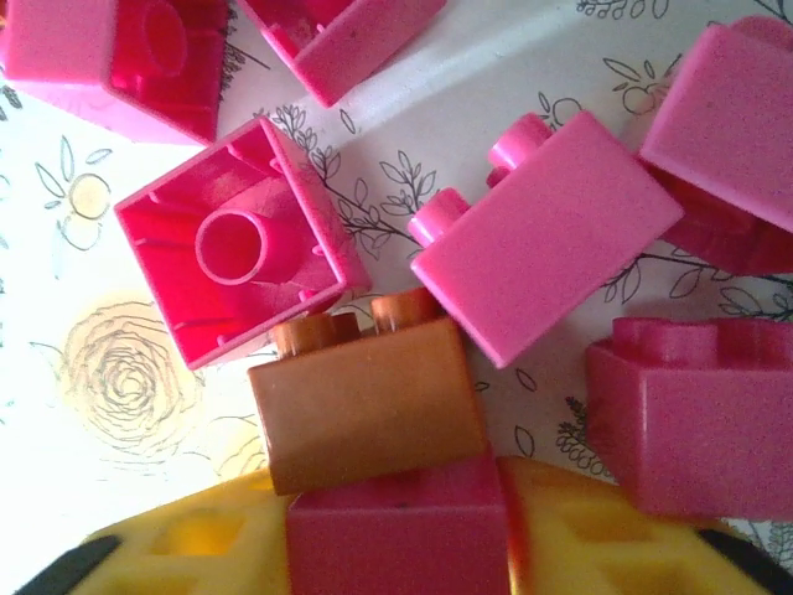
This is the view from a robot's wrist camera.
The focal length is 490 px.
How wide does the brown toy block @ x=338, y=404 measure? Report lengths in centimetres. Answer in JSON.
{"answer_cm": 3.0}

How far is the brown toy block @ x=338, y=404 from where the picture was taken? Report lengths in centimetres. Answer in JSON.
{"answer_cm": 6.8}

